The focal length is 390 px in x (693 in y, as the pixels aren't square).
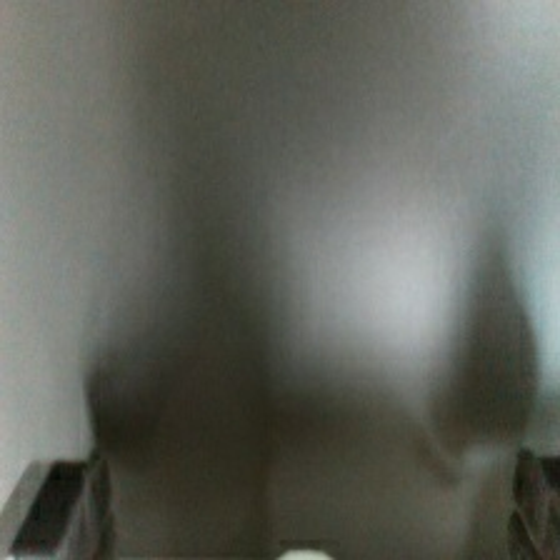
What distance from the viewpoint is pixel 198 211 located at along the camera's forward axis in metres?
0.073

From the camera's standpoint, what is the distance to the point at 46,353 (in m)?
0.080

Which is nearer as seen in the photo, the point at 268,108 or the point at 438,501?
the point at 268,108

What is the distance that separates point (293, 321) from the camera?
0.079 metres

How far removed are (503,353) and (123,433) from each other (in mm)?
81

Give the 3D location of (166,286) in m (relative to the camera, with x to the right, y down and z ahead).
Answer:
(-0.023, 0.001, 0.076)

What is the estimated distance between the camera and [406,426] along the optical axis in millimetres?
88

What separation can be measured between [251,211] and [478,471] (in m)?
0.063

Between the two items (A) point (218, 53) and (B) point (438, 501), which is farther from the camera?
(B) point (438, 501)

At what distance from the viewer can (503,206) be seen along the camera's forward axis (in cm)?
7.4

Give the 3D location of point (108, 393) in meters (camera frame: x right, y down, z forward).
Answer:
(-0.037, 0.014, 0.083)

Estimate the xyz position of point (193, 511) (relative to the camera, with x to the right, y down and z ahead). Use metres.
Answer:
(-0.021, 0.031, 0.093)

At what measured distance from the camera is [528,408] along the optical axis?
0.087 metres

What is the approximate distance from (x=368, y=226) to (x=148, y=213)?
0.134 feet

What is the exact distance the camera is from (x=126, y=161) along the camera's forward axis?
2.74 inches

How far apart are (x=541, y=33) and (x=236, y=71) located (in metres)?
0.051

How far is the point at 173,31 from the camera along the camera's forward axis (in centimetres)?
6.4

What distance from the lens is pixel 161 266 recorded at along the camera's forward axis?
0.075m
